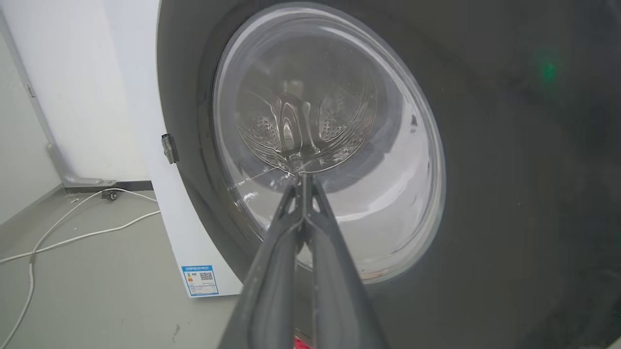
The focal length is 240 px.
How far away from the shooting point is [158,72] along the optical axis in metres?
0.34

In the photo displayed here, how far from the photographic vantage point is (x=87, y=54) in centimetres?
80.2

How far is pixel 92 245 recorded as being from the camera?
788 millimetres

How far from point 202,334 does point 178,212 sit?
0.31 m

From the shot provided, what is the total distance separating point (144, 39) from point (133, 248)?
0.73 meters

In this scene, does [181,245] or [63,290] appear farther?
[63,290]

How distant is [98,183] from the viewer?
1004 mm

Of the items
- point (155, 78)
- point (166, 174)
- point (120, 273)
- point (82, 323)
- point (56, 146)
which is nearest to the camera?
point (155, 78)

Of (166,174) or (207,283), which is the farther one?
(207,283)

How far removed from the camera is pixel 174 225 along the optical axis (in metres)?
0.49

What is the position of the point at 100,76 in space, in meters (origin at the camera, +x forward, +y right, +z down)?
(0.844, -0.764, -0.336)

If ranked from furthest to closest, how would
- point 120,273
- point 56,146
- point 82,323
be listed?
point 56,146
point 120,273
point 82,323

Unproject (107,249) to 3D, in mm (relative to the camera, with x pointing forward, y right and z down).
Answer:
(774, -670, 275)

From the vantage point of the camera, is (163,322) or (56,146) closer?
(163,322)

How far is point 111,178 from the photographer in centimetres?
103.5

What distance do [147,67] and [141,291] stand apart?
617 millimetres

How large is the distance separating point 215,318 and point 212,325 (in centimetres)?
1.8

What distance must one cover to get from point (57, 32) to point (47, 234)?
0.72 meters

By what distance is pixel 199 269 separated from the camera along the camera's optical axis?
0.55 m

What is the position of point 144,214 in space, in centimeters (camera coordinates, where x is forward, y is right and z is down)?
(93.3, -64.9, 18.7)

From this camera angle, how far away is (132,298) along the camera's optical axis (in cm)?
62.5

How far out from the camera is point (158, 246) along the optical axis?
2.596 ft

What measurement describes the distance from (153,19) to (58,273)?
0.84 meters
